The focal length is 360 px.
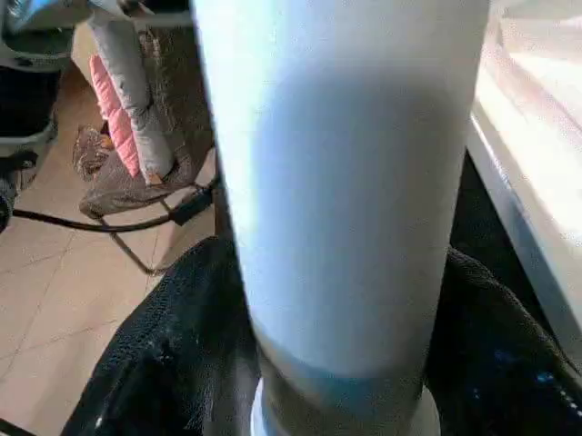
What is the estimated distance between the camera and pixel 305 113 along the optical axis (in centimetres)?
4.7

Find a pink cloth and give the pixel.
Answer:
(123, 119)

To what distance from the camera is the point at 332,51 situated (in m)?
0.04

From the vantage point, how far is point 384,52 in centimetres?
4.3

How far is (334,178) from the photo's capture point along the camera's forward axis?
5.0 centimetres

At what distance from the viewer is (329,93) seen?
0.149 feet

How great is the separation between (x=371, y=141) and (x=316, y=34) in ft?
0.05

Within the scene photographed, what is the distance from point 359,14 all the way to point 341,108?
0.035ft

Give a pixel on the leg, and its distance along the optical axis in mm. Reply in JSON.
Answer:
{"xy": [341, 182], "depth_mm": 51}

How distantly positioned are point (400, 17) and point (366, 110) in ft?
0.04

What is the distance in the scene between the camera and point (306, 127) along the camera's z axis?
0.05 meters

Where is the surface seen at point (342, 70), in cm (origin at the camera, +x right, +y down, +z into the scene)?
(0.6, -1.8, 4.4)

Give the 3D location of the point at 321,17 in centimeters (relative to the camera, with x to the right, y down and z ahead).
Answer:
(0.4, -2.4, 4.2)

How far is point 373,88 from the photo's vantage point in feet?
0.15

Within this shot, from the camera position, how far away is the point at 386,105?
1.81 inches
